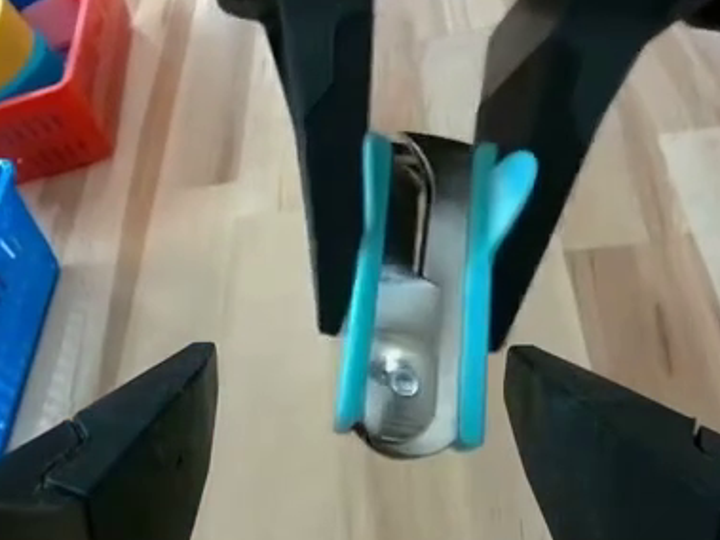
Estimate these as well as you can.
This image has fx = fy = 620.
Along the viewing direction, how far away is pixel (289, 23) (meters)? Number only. 0.096
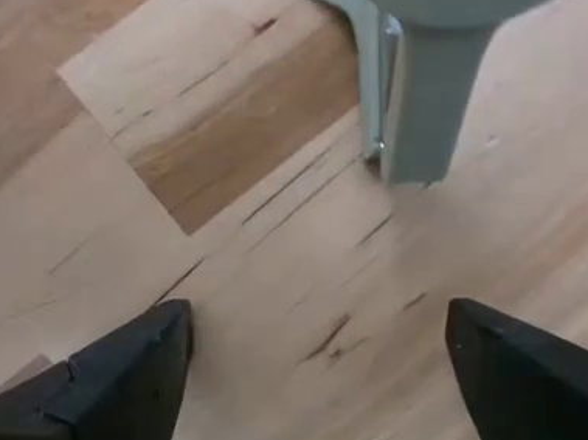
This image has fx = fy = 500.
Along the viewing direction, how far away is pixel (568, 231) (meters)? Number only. 0.113
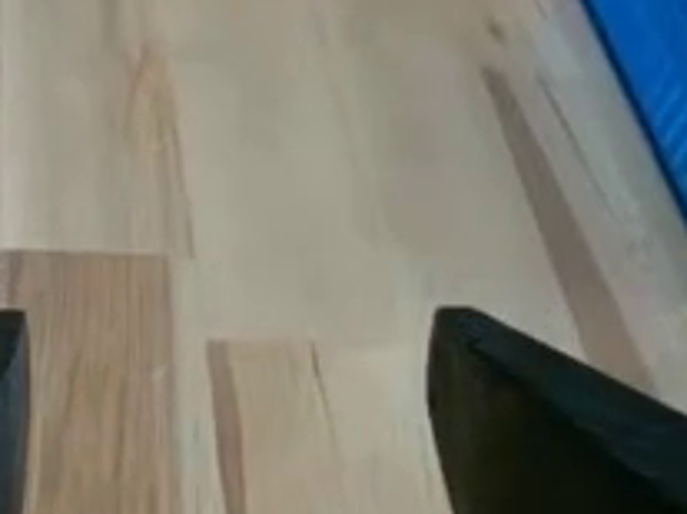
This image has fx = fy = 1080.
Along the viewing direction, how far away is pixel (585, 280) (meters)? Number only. 0.278
